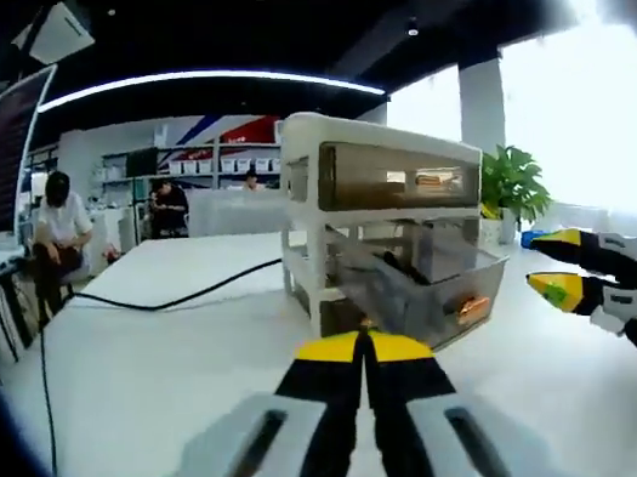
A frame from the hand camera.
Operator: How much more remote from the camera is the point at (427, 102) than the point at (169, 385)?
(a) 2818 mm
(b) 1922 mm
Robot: a
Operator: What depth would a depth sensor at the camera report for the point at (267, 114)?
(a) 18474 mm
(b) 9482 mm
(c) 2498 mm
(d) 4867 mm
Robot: d
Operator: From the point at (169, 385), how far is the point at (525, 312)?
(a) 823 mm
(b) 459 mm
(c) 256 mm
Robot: b
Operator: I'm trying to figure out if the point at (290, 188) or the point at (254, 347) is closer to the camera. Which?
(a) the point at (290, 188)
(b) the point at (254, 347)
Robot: b
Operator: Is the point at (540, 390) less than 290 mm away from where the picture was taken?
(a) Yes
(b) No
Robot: a
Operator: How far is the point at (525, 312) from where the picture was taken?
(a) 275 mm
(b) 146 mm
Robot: a
